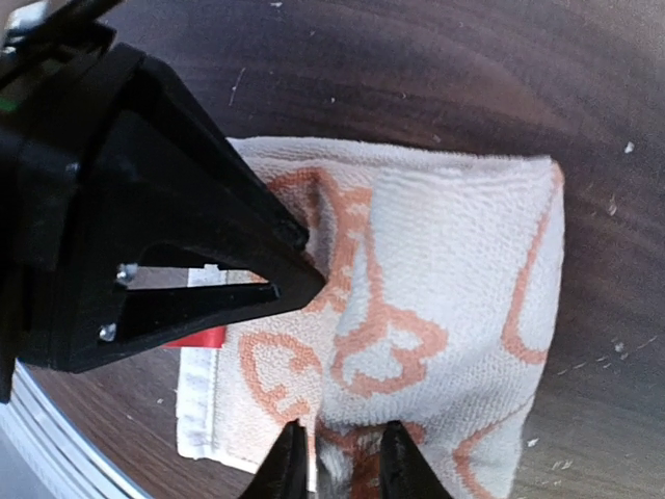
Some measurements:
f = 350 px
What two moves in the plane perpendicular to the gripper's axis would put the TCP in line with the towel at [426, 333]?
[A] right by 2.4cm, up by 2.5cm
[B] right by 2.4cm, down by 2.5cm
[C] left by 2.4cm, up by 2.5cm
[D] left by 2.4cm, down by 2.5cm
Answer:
[A] right by 2.4cm, up by 2.5cm
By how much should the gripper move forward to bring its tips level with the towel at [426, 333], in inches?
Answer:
0.7in
